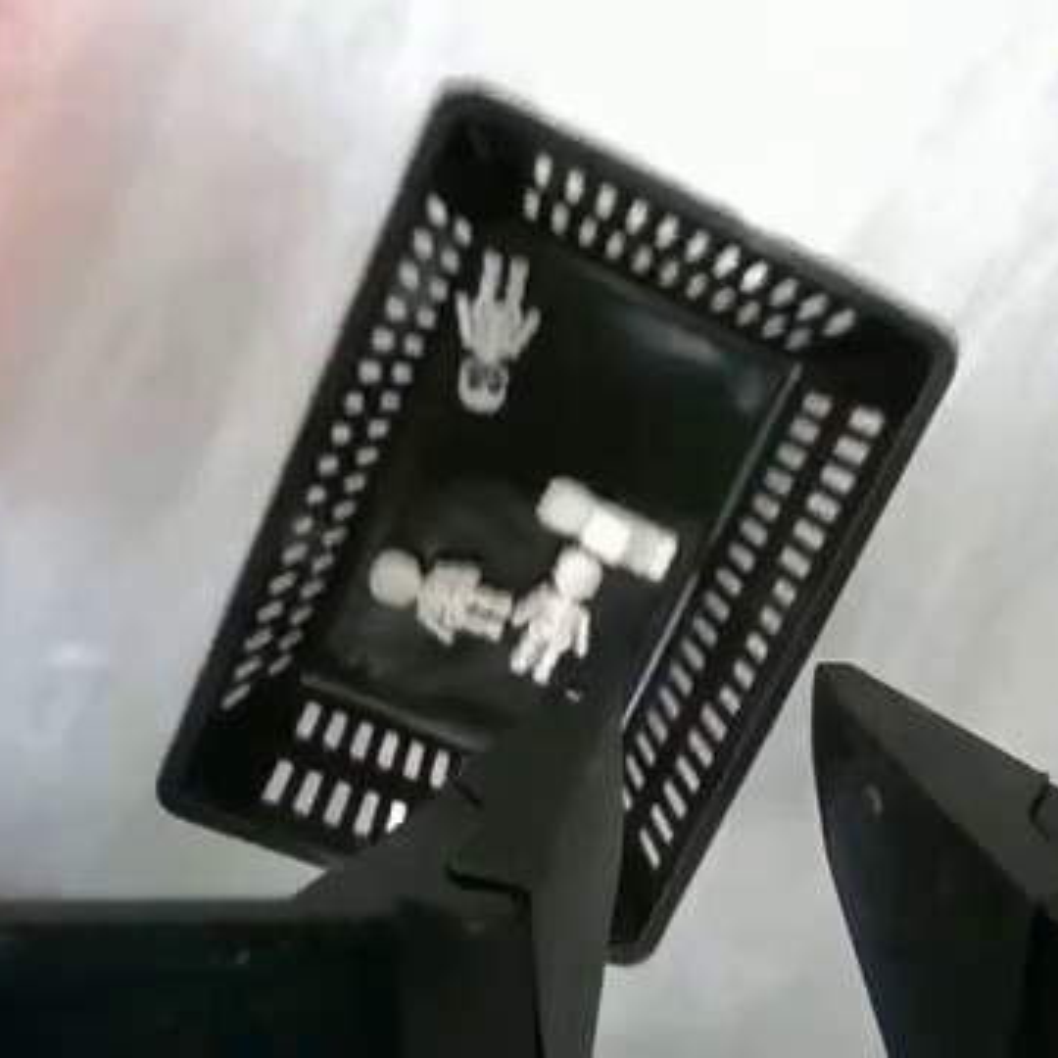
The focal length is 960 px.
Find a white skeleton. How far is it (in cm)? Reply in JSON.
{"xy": [551, 615], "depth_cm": 23.5}
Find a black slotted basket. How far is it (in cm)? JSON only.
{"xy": [727, 383], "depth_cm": 23.5}
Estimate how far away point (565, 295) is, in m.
0.225
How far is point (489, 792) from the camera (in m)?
0.073
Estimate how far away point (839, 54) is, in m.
0.226
